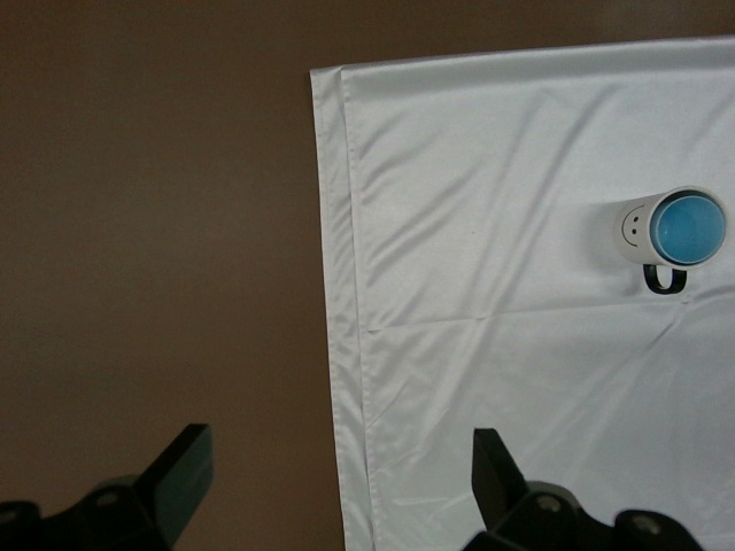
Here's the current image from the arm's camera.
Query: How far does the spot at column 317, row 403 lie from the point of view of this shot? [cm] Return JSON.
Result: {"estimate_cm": 61.4}
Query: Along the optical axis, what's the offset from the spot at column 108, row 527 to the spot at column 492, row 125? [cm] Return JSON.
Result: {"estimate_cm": 48.4}
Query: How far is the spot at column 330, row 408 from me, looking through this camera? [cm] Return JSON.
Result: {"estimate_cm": 61.3}
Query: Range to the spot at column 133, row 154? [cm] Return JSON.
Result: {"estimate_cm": 59.6}
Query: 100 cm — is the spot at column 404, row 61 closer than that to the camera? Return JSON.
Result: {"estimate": true}
